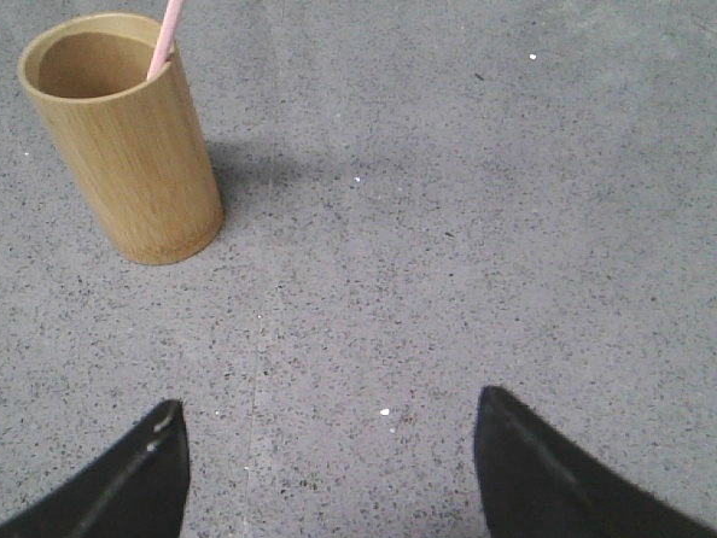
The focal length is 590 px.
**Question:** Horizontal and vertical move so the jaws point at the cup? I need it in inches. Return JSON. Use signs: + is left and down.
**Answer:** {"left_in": 4.1, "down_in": -1.4}

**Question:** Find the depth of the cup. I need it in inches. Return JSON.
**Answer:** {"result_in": 11.7}

